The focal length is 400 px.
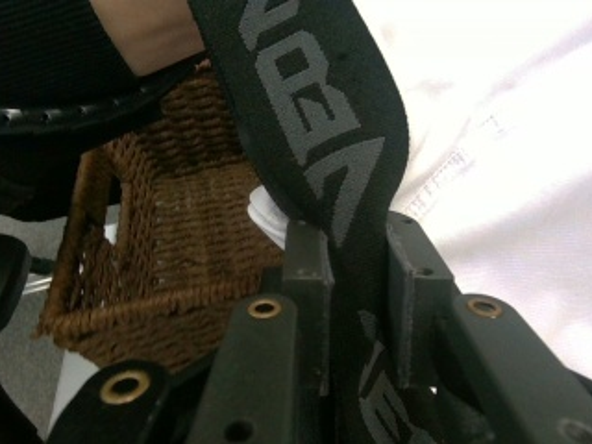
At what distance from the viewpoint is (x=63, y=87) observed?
6.61 inches

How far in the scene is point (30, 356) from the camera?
3.783ft

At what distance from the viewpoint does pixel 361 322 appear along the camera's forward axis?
0.259 ft

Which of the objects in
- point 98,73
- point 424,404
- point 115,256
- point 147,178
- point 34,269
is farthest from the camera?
point 34,269

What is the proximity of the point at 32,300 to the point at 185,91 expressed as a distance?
1201 mm

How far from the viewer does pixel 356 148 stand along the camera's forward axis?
0.080m

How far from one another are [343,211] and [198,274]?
0.290m

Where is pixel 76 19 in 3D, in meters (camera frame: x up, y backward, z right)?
(0.076, -0.152, -0.082)

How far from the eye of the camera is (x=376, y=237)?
0.264ft

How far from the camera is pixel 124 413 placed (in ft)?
0.171

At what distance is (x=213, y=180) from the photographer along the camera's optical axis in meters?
0.439

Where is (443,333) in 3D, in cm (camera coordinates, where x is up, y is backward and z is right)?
(-1.9, -6.6, 2.5)

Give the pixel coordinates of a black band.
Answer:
(328,111)

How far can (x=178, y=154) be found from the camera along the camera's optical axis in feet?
1.439

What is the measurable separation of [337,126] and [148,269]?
0.298 metres

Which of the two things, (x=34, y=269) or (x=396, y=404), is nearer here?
(x=396, y=404)

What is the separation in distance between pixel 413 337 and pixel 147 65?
0.159m
